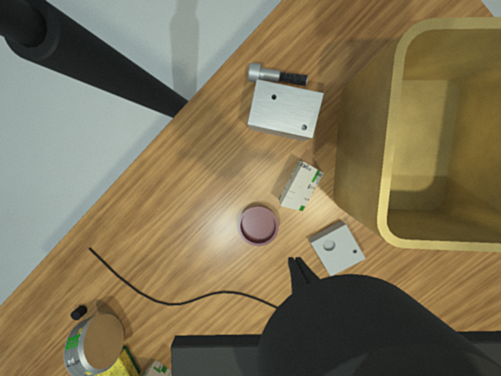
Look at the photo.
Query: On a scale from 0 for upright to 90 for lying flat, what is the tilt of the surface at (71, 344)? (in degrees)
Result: about 46 deg
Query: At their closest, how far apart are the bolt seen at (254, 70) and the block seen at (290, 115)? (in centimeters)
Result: about 1 cm
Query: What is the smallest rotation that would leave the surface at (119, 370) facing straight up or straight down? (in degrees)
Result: about 1 deg
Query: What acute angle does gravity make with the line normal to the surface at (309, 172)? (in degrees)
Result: about 47 deg
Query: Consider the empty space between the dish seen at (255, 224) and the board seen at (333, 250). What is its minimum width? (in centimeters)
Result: about 5 cm
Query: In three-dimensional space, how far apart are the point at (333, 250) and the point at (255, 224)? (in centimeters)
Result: about 13 cm
